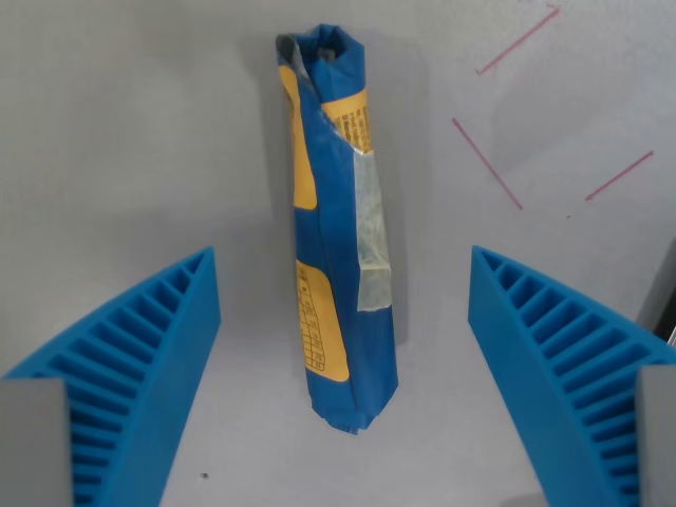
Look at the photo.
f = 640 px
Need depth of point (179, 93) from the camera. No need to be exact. About 9 inches
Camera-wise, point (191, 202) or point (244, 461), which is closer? Point (191, 202)
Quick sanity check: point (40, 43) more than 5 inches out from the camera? Yes
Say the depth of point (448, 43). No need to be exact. About 9 inches
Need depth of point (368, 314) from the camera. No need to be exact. About 9 inches
